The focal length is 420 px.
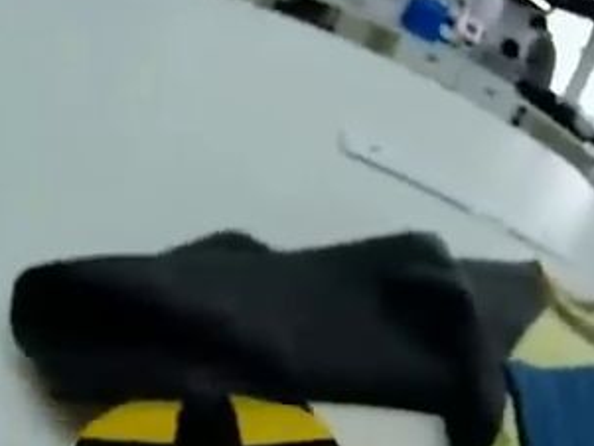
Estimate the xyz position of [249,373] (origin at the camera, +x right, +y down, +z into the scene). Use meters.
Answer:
(-0.013, 0.047, 0.126)

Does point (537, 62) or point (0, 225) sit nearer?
point (0, 225)

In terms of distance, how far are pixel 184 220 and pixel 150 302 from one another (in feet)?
0.265

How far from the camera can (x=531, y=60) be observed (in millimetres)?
3662

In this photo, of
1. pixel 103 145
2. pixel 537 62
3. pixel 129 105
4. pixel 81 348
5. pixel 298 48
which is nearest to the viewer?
pixel 81 348

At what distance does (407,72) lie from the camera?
0.814m

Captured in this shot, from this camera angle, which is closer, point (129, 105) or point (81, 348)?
point (81, 348)

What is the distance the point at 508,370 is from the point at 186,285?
0.530ft

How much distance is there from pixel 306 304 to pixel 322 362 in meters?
0.026

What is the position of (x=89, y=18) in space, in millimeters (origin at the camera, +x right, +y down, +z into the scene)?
(-226, -239, 399)

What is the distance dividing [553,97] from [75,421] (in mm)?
2985

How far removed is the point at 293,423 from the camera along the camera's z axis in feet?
0.304

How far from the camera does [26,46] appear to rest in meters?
0.289

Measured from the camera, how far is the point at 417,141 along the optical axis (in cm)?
44.6

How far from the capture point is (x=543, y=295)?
0.280 m

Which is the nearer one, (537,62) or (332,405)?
(332,405)

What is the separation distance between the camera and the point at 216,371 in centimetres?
12.3

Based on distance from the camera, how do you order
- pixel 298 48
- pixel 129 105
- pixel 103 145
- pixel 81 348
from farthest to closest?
pixel 298 48, pixel 129 105, pixel 103 145, pixel 81 348

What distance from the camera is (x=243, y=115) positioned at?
0.318 meters

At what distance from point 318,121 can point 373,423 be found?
10.90 inches

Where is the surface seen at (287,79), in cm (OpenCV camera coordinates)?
(-0.7, -15.4, 43.8)

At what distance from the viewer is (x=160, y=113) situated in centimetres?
27.0

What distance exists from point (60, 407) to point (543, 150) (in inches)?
40.90
